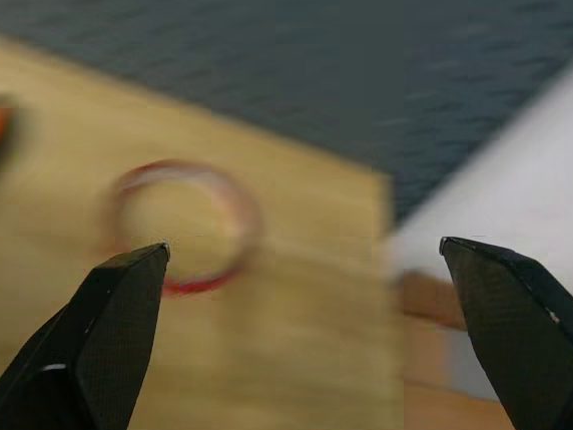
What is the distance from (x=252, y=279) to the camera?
254 mm

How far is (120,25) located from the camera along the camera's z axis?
253 mm

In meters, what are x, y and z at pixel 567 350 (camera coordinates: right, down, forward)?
(0.045, 0.022, 0.064)

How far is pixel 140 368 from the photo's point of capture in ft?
0.268

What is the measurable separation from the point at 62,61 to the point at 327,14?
18.8cm

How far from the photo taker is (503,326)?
8.0 cm

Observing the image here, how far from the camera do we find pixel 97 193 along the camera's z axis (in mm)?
240

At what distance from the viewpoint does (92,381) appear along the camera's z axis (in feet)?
0.205

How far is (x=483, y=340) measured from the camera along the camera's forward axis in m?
0.088

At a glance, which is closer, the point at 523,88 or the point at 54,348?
the point at 54,348

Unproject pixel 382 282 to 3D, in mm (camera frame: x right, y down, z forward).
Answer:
(72, 51, 299)

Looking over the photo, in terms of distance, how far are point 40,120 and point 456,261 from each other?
263mm

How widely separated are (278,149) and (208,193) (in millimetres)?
77

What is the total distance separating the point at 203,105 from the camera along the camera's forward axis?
301 mm

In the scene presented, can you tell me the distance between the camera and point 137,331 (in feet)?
0.265

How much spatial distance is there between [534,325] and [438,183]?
315 millimetres

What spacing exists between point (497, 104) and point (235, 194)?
0.204 m

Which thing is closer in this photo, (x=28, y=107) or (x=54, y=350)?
(x=54, y=350)

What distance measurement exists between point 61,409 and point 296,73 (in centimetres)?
25.7

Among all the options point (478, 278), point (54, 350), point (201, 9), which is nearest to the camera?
point (54, 350)

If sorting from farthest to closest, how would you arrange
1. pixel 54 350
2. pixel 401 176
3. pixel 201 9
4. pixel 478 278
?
pixel 401 176 > pixel 201 9 > pixel 478 278 > pixel 54 350

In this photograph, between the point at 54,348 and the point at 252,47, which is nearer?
the point at 54,348

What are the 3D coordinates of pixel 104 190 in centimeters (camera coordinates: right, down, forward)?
(-11.4, -1.5, 24.3)
